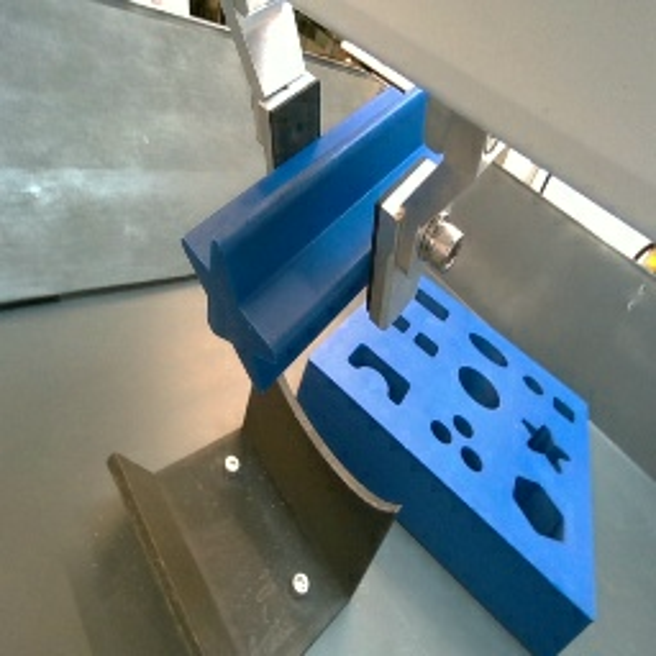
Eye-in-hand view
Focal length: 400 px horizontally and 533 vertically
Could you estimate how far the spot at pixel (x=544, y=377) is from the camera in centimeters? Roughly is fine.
43
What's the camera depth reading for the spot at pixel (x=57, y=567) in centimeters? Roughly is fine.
21
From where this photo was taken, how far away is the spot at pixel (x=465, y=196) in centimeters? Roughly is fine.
60
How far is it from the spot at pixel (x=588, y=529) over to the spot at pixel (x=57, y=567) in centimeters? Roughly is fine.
35
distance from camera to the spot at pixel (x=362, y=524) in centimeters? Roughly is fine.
23
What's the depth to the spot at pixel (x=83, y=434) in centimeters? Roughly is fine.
26
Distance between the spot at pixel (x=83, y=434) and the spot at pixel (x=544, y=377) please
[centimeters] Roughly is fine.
43
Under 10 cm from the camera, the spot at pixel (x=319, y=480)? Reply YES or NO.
NO
